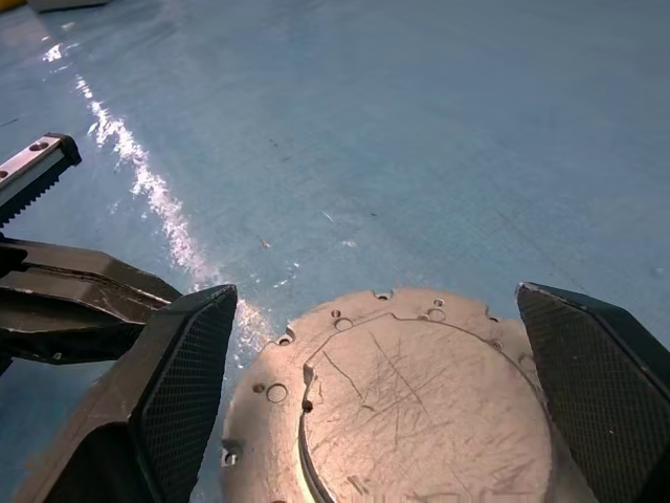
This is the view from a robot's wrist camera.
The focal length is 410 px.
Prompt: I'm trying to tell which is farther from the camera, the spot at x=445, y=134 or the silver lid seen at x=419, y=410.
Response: the spot at x=445, y=134

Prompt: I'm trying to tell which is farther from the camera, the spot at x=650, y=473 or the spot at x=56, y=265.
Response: the spot at x=56, y=265

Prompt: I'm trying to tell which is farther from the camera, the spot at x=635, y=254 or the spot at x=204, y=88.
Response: the spot at x=204, y=88

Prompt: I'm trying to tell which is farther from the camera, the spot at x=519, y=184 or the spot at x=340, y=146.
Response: the spot at x=340, y=146

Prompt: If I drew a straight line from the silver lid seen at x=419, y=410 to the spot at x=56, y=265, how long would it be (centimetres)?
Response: 10.4 centimetres

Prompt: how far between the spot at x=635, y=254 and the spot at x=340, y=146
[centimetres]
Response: 17.1 centimetres

